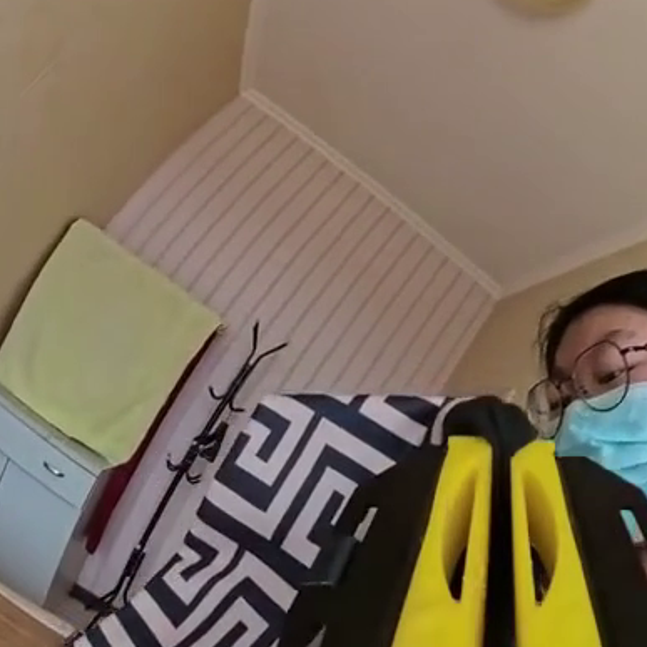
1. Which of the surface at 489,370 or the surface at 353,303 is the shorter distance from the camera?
the surface at 489,370
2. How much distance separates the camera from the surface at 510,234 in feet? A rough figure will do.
9 ft
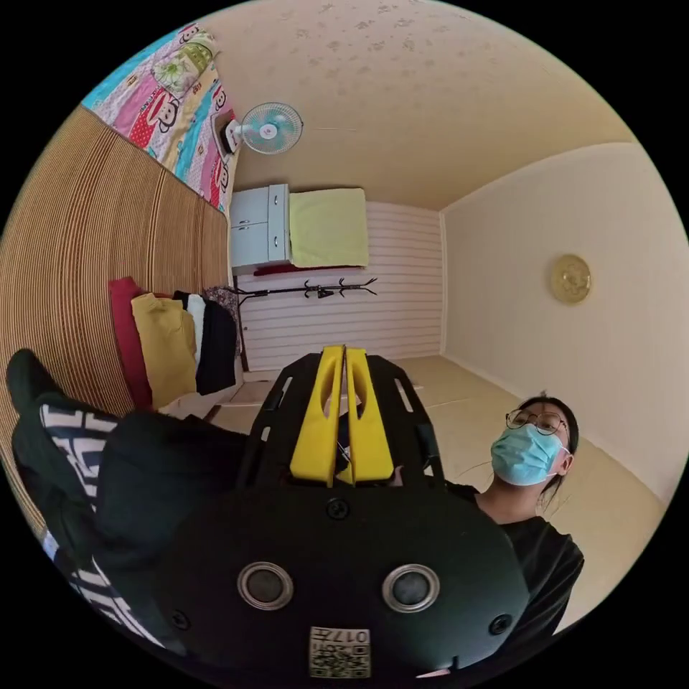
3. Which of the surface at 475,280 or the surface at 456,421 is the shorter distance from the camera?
the surface at 456,421
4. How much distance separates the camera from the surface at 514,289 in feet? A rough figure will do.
6 ft
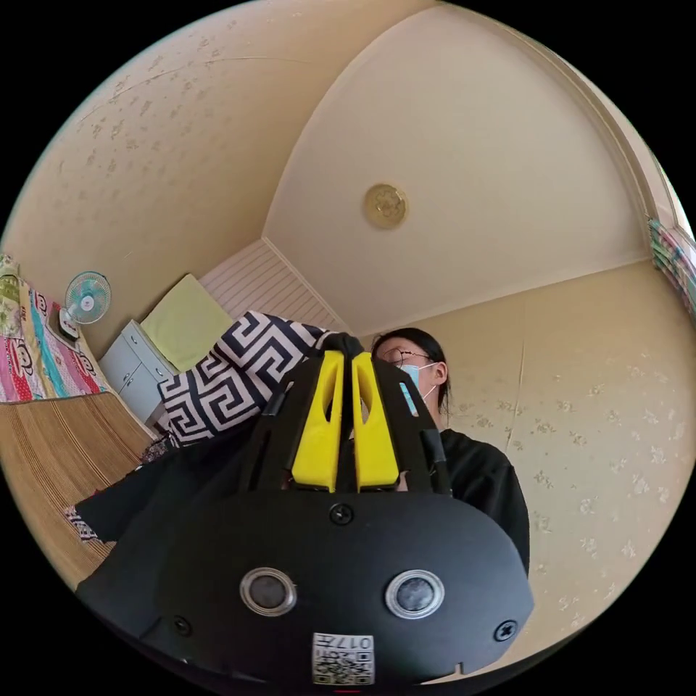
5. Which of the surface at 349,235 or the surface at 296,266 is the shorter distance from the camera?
the surface at 349,235
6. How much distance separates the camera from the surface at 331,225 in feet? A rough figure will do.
7 ft
